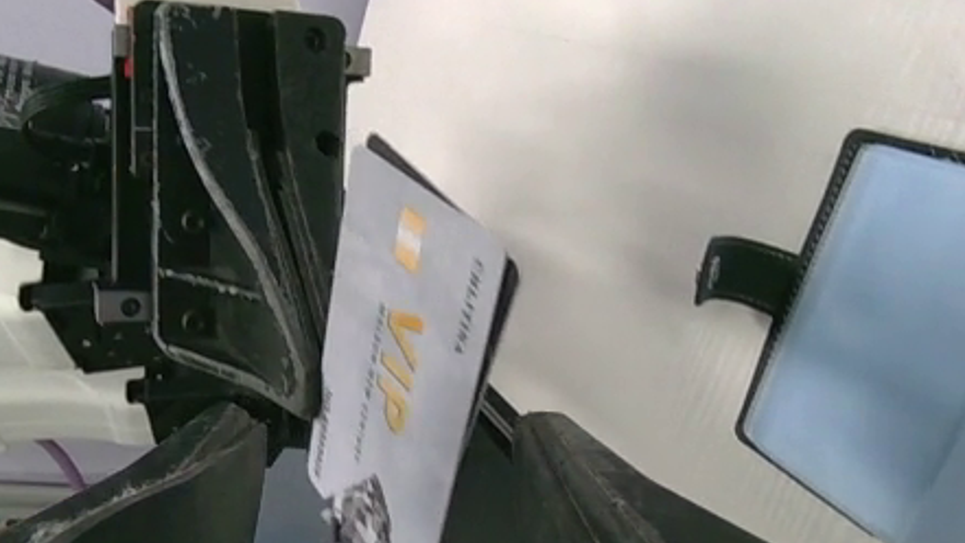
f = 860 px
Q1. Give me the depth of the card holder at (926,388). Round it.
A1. 22 centimetres

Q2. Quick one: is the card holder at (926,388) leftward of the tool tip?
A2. no

